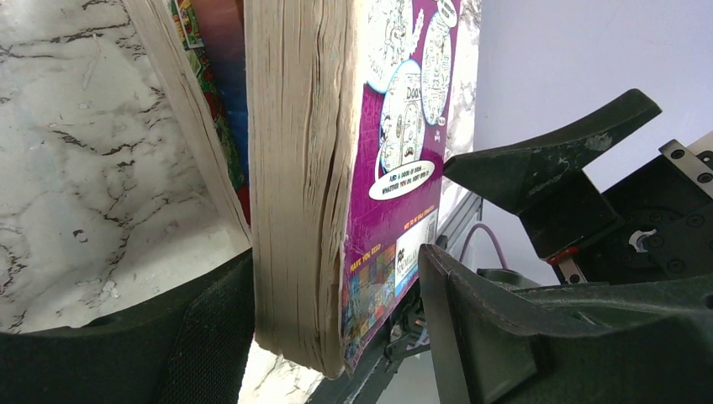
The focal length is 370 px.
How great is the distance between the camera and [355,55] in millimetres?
96

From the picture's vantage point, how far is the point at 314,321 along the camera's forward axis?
11.4cm

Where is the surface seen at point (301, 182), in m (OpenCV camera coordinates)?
(-0.017, -0.007, 0.105)

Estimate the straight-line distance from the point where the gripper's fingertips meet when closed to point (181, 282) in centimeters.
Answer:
8.9

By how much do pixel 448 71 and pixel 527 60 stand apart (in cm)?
48.7

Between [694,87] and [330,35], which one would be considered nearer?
[330,35]

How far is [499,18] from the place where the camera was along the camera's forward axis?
576mm

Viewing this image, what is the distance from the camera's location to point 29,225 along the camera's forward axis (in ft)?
0.409

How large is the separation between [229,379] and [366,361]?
30.9 centimetres

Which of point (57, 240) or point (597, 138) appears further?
point (597, 138)

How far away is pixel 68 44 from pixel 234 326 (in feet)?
0.373

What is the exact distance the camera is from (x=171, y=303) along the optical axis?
0.085 meters

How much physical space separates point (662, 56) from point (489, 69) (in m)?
0.232

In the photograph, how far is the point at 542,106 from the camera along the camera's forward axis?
599 millimetres

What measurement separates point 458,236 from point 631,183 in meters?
0.434

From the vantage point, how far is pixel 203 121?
0.157 meters

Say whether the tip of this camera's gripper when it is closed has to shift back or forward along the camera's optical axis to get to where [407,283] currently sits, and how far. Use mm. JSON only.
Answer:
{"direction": "forward", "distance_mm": 27}

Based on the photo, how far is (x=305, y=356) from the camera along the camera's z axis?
0.389ft

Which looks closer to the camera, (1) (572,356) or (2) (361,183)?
(1) (572,356)

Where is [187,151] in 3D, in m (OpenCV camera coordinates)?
(-0.081, -0.026, 0.171)

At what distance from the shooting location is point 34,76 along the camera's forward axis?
11.9 centimetres

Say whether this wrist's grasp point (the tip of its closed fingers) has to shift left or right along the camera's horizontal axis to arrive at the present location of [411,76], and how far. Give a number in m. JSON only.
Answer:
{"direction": "right", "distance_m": 0.027}

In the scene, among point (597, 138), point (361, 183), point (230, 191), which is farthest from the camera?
point (597, 138)

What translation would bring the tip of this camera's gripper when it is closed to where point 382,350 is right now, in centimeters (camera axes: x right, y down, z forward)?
(3.4, 14.7, 26.9)

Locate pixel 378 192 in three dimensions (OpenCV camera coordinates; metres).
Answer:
(0.007, -0.005, 0.129)

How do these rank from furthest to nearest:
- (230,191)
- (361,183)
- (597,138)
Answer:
(597,138) > (230,191) > (361,183)

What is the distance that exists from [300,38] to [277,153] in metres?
0.032
